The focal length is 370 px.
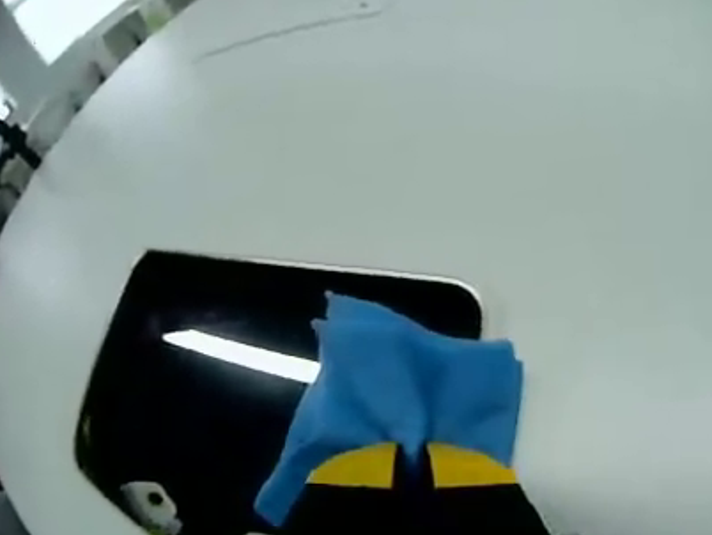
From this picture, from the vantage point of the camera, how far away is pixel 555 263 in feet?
0.479

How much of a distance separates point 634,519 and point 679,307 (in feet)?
0.301

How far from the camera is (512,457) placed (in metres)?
0.115

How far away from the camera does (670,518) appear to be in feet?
0.255

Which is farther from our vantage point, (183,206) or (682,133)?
(183,206)

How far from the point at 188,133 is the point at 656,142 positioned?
37.1cm

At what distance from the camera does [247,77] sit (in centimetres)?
33.5

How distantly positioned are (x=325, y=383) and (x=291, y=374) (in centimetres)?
3.4

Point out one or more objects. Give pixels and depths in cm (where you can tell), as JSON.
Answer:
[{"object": "big white round table", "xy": [622, 146], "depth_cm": 16.3}, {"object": "dark rectangular mirror", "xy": [215, 394]}, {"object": "ceiling light strip", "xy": [241, 356], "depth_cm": 16.7}, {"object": "blue cleaning cloth", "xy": [408, 392], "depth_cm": 11.4}]

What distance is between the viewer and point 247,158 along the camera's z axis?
254 millimetres

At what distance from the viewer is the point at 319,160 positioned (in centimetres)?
22.6

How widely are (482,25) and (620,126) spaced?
0.165 meters

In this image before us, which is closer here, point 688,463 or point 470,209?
point 688,463

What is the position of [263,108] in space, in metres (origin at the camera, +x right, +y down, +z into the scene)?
(-0.080, -0.132, 0.285)

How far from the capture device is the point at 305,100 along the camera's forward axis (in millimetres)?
270

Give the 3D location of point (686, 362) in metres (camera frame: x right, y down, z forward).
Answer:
(0.133, 0.038, 0.104)

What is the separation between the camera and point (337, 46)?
0.308 m

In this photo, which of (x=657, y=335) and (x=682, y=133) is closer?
(x=657, y=335)
